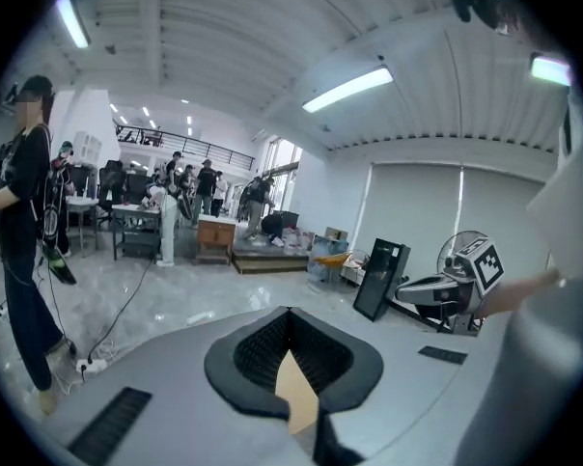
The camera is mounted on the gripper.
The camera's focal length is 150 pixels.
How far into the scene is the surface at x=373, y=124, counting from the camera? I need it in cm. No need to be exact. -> 193 centimeters.
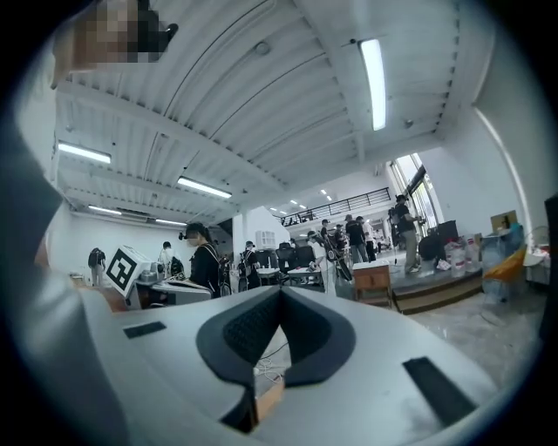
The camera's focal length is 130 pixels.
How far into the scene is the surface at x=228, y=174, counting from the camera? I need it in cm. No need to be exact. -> 260 centimeters.
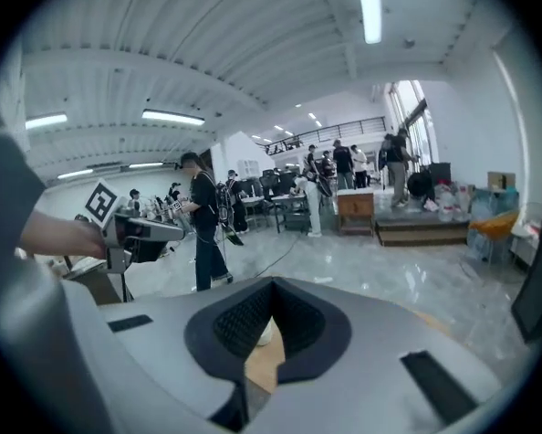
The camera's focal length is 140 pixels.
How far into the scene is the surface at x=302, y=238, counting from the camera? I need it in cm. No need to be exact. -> 257 centimeters.
